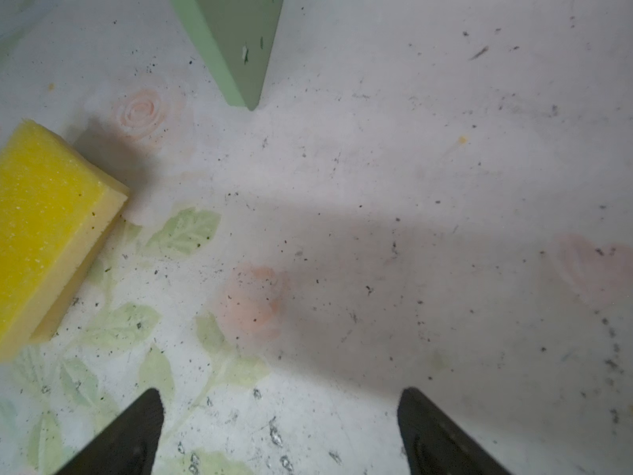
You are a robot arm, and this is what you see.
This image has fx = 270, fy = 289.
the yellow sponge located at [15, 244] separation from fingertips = 161mm.
